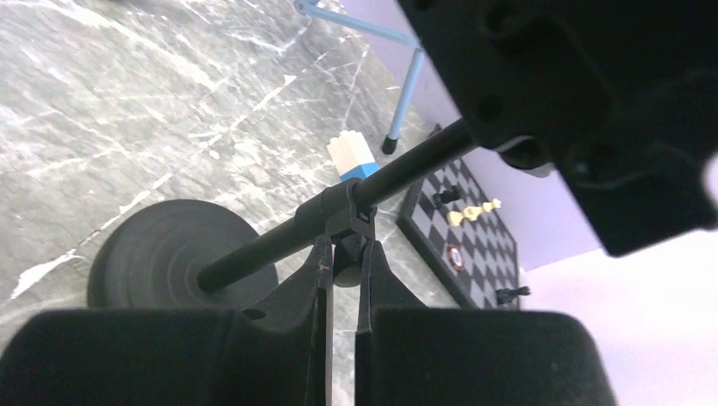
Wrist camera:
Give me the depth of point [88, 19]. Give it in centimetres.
Around 25.2 centimetres.
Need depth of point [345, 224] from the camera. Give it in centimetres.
Somewhere near 13.8 centimetres.
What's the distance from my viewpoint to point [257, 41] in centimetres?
That's 39.4 centimetres.
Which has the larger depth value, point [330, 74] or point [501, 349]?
Point [330, 74] is the more distant one.
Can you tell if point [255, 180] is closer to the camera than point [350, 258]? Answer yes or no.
no
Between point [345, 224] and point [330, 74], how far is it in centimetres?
Best guess: 39.9 centimetres.
